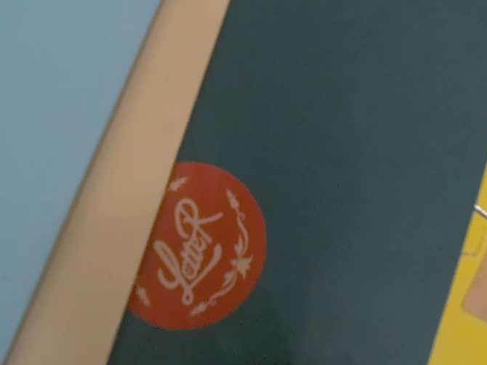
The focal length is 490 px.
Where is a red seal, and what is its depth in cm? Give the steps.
Pixel: (205, 255)
Edge pixels: (150, 235), (261, 270)
Size in pixels = sqrt((261 - 150)^2 + (270 - 235)^2) = 116 px
True size ≈ 2.1 cm
Distance from the camera = focal length * true size / size in pixels = 490 * 2.1 / 116 = 8.9 cm
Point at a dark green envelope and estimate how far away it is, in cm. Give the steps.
Pixel: (360, 70)
Edge pixels: (199, 93), (481, 174)
Size in pixels = sqrt((481 - 199)^2 + (174 - 93)^2) = 293 px
True size ≈ 6.0 cm
Distance from the camera = focal length * true size / size in pixels = 490 * 6.0 / 293 = 10.0 cm
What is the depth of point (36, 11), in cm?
8.0
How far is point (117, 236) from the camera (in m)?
0.09
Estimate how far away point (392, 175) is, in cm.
9.7
